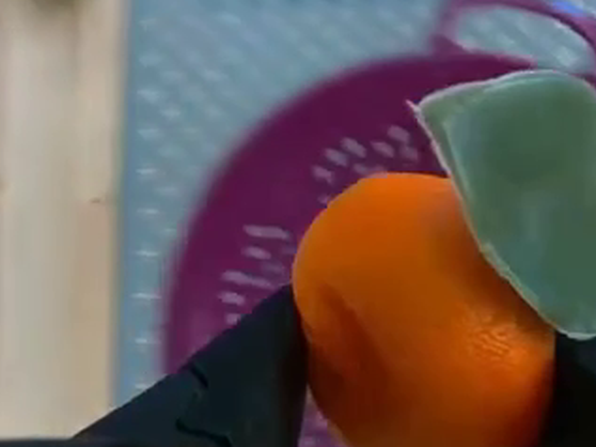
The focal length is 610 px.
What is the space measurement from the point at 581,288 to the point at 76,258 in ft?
1.12

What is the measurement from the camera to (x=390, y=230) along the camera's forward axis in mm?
86

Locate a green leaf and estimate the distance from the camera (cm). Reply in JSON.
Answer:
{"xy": [546, 200], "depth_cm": 7.5}

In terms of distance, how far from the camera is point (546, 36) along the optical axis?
1.253 ft

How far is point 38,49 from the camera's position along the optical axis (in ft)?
1.32

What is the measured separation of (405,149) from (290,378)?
118 millimetres

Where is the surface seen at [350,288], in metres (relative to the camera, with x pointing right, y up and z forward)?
(0.008, -0.009, 0.086)

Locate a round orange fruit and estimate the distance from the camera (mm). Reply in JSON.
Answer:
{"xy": [412, 339], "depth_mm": 80}

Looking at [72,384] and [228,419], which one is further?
[72,384]

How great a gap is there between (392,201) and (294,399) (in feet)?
0.11

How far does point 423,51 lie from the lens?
0.38 metres

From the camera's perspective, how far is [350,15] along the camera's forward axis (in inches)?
15.49

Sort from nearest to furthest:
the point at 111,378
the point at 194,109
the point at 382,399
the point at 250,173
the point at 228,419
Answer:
the point at 228,419 → the point at 382,399 → the point at 250,173 → the point at 111,378 → the point at 194,109

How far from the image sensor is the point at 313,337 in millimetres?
90

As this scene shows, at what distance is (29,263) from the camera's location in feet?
1.23

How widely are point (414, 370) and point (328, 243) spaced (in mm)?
23

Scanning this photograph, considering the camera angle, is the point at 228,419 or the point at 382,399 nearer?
the point at 228,419

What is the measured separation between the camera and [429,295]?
0.262 feet

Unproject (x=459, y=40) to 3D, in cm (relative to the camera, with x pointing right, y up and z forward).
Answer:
(10.4, 11.8, 38.4)
